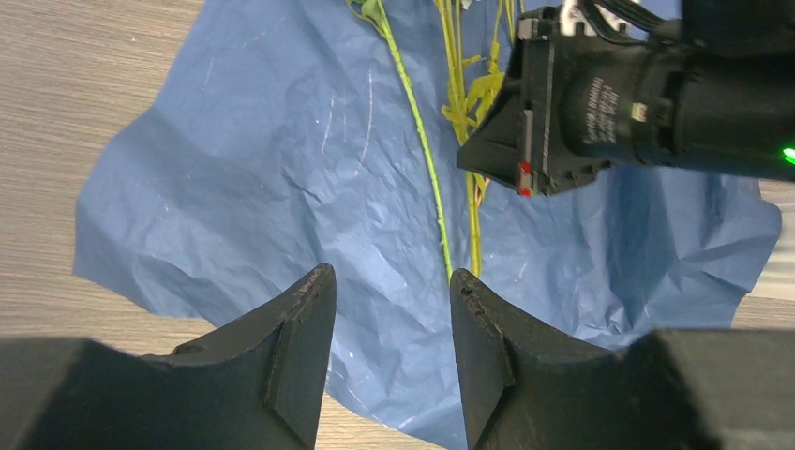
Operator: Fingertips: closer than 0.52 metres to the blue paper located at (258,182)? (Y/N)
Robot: Y
